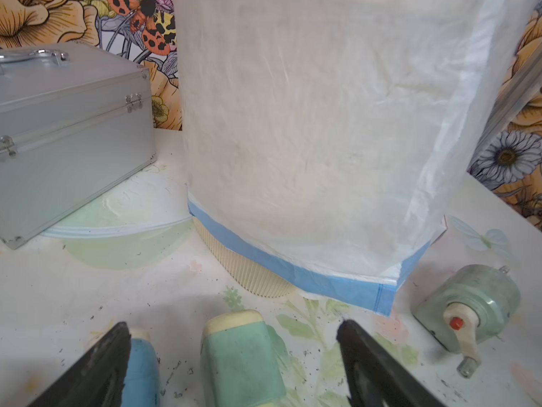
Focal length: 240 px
<question>Camera distance of the point at (91, 67)?</question>
<answer>30.5 cm.</answer>
<question>For this image, determine the depth of the point at (288, 332).</question>
<answer>28.9 cm.</answer>
<question>Where in the image do you see a desk, and how far from the camera (in cm)?</question>
<answer>(14, 289), 23.5 cm</answer>
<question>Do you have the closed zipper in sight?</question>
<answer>Nope.</answer>
